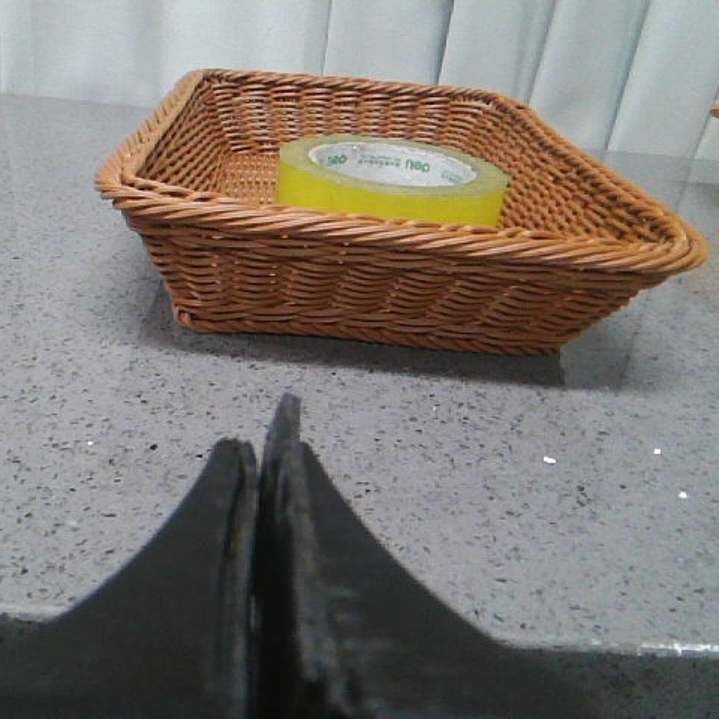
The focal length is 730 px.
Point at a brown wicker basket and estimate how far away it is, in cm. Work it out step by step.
Location: (246, 262)
Edges: (101, 191), (698, 236)
Size in the image = √((698 − 101)² + (236 − 191)²) = 599 px
True size ≈ 23.1 cm
Depth = focal length × true size / size in the image = 730 × 23.1 / 599 = 28.2 cm
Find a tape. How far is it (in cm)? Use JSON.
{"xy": [399, 164], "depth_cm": 39.8}
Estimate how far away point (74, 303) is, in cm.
33.5
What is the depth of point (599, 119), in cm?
76.4
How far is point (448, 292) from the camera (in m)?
0.289
